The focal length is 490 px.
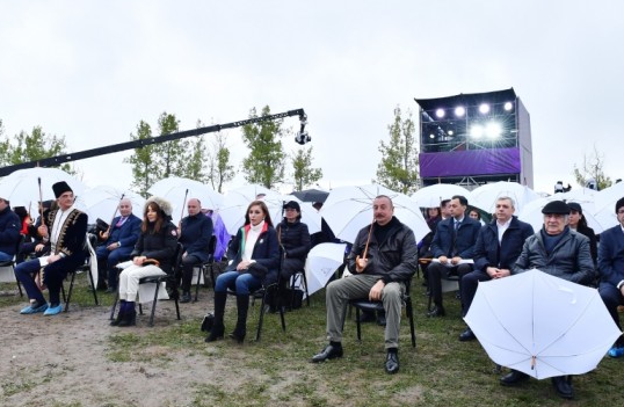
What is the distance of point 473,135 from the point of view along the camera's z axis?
28.2m

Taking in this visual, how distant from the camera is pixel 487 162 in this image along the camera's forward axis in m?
27.5

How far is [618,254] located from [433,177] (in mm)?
23944

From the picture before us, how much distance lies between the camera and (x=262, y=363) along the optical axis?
456cm

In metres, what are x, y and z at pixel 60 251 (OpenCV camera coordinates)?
(-3.48, 0.66, 6.56)

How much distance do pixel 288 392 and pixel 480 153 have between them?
26.0 m

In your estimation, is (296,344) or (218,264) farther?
(218,264)

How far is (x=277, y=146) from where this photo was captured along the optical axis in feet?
95.2

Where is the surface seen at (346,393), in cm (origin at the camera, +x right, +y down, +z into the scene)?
(26, 148, 382)

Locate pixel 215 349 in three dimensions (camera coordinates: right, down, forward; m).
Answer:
(-1.00, 1.50, 4.97)

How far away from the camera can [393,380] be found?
163 inches

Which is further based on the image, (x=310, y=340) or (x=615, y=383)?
(x=310, y=340)

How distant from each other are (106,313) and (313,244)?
152 inches

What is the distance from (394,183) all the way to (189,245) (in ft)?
83.6

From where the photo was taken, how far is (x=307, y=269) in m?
7.42

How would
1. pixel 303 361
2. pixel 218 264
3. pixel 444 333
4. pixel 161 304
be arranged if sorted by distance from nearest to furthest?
pixel 303 361, pixel 444 333, pixel 161 304, pixel 218 264

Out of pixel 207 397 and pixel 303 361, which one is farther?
pixel 303 361

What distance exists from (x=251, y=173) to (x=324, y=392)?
2584cm

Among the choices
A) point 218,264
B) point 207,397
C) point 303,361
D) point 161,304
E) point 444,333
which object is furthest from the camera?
point 218,264

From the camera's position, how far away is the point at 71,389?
3.75 m

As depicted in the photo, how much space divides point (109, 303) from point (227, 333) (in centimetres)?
274

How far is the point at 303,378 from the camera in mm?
4159

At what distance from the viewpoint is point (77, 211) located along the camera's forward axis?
6705mm
